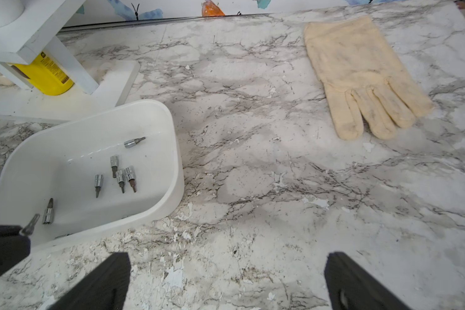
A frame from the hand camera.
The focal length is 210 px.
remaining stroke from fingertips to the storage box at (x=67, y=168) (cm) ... 23.1
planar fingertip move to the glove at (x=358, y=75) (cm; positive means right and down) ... 21.6, -3.4
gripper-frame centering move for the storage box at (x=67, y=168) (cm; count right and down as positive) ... -25.9, 9.7
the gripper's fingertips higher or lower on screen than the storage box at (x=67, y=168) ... lower
